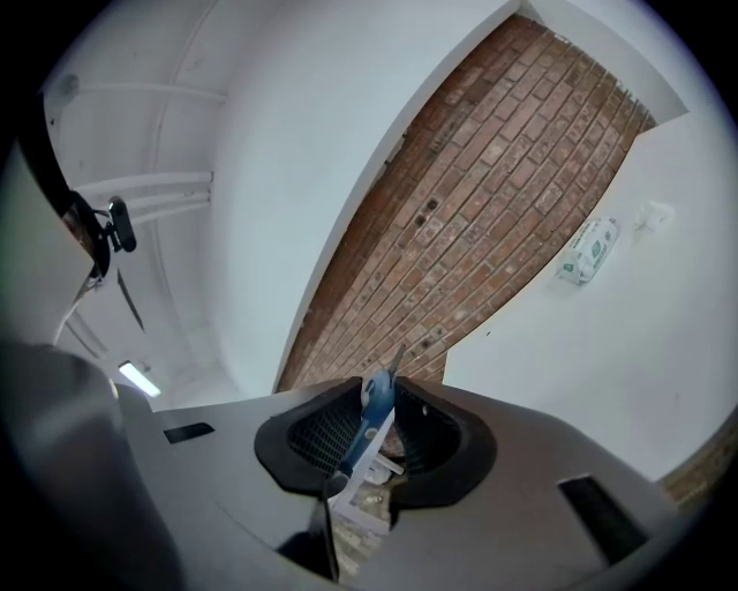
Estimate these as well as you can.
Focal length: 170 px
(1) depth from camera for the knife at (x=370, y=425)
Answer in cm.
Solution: 9.6 cm
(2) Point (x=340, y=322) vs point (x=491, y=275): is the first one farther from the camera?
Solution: Yes
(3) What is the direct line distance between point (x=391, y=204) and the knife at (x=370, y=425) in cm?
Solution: 66.4 cm
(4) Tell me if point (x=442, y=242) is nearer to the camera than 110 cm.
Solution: Yes
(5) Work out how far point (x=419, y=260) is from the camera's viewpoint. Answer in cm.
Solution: 63.5 cm
